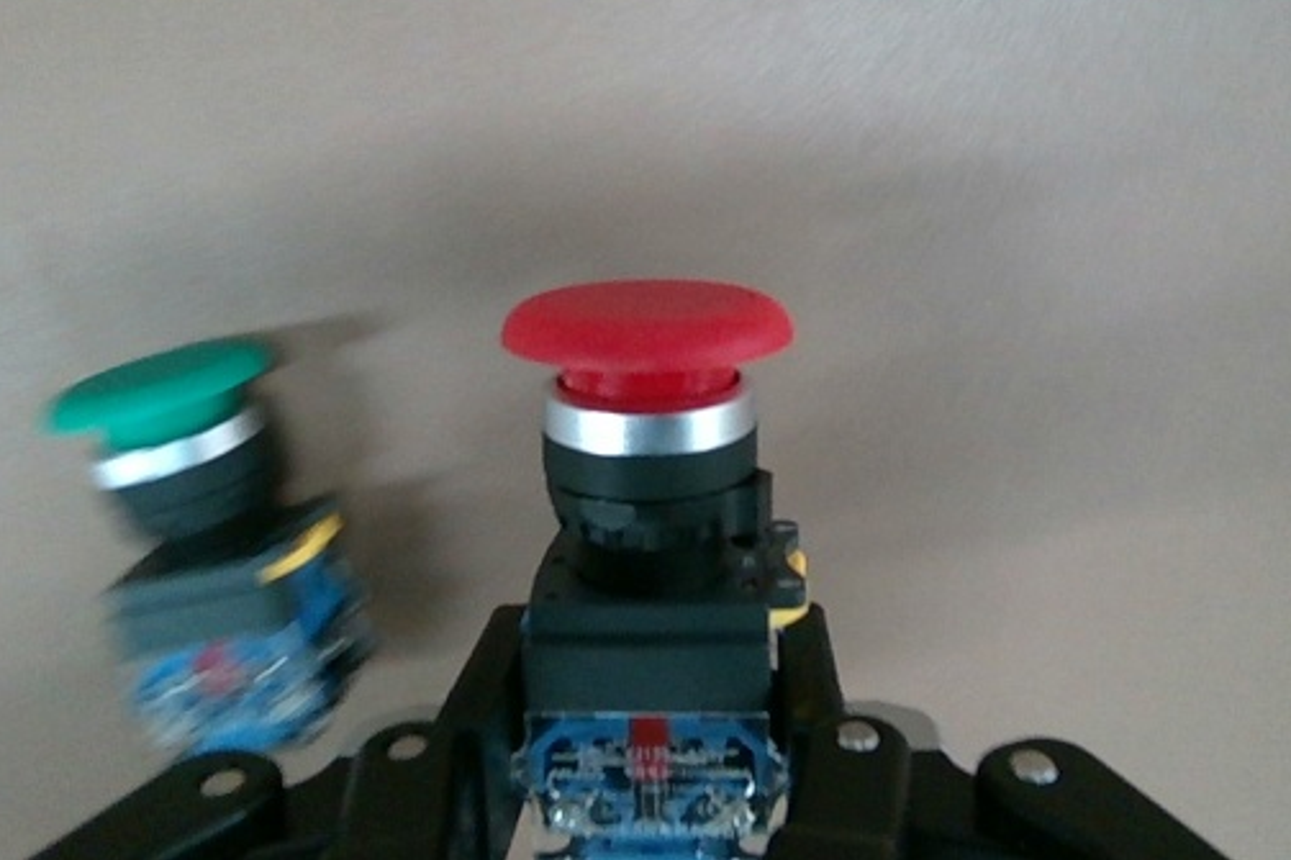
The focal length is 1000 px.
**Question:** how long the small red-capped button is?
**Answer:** 3.7 centimetres

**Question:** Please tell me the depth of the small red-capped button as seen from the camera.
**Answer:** 12.8 centimetres

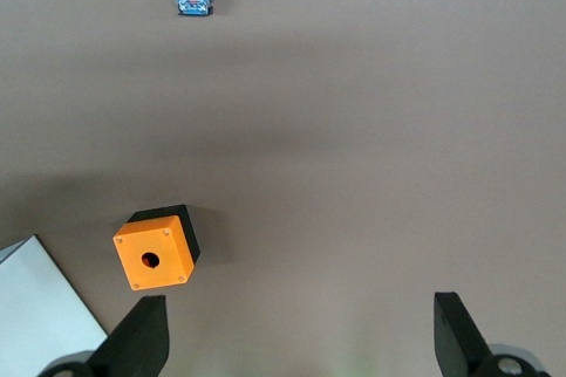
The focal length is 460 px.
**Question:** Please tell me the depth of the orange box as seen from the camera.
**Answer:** 54.0 centimetres

